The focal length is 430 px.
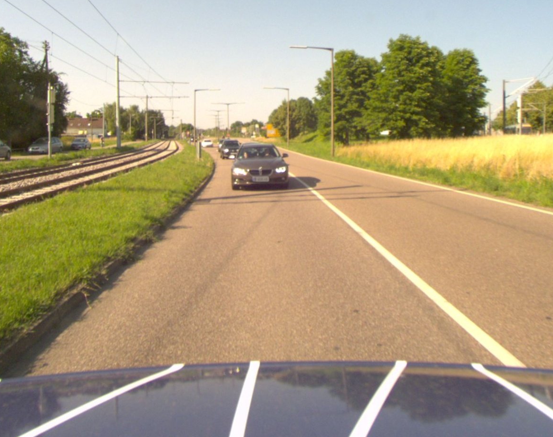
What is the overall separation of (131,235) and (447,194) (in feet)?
27.6

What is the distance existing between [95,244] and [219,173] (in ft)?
51.4

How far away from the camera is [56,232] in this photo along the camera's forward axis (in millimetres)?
6524

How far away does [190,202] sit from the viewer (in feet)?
36.9

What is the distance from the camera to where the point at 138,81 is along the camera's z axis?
4421cm

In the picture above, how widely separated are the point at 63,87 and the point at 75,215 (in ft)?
147

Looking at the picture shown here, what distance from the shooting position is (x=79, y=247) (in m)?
5.68

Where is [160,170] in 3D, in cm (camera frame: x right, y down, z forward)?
(-484, -202, 1762)

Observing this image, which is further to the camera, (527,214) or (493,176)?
(493,176)

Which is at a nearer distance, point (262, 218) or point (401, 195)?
point (262, 218)

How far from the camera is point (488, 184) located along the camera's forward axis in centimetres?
1152

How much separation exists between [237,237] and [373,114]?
3548 centimetres

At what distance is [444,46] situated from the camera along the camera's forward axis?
4880 centimetres

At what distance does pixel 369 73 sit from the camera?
45010mm

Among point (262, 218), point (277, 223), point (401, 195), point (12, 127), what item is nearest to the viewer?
point (277, 223)

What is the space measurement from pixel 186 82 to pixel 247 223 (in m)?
40.7

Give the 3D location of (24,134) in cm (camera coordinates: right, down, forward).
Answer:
(-2560, -844, 4189)

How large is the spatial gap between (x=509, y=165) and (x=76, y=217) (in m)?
11.9

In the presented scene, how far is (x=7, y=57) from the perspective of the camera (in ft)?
119

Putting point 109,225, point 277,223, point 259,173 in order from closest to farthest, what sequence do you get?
point 109,225 → point 277,223 → point 259,173

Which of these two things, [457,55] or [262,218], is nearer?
[262,218]

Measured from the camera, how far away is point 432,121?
129 ft

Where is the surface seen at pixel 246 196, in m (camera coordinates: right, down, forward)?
(-0.93, -0.69, 12.88)
